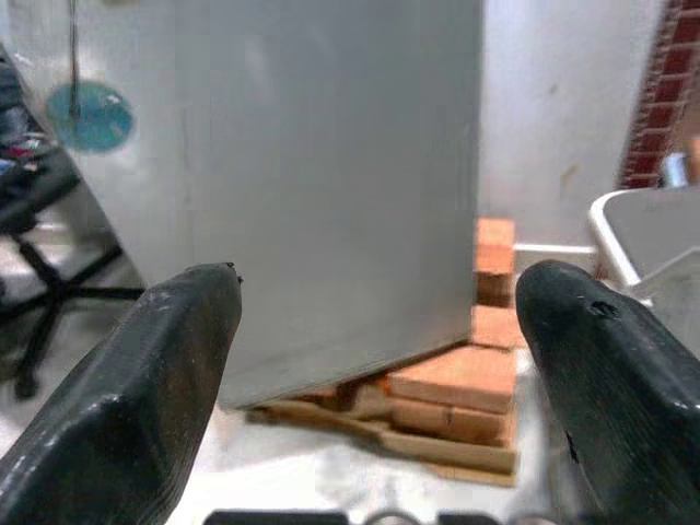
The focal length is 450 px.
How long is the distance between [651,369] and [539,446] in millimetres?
912

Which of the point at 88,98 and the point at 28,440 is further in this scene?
the point at 88,98

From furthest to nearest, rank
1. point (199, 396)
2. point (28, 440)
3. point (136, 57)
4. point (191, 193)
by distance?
1. point (191, 193)
2. point (136, 57)
3. point (199, 396)
4. point (28, 440)

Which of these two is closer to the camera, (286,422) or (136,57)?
(136,57)

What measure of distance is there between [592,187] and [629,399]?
1054 millimetres

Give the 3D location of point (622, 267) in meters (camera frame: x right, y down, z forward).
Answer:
(0.371, 0.008, 0.612)

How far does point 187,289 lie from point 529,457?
0.914m

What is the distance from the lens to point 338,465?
34.13 inches

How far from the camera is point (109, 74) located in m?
0.410

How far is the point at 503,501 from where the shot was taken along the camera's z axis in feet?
2.586

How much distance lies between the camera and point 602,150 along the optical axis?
925 millimetres

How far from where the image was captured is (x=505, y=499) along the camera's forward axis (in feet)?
2.594

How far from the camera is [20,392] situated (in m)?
1.138

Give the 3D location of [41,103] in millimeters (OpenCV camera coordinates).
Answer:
(-290, -147, 409)

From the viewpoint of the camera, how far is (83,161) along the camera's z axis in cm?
44.8

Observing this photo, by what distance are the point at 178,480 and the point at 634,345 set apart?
2.91 inches

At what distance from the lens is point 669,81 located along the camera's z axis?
81.3 cm

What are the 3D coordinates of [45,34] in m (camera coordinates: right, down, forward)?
(-0.265, -0.195, 0.381)

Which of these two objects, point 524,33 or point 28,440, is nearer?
point 28,440

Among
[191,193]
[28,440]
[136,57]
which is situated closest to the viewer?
[28,440]

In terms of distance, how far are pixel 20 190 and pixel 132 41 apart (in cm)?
80.9

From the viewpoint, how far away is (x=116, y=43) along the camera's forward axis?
39.7cm

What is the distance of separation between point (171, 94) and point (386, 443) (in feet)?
2.350
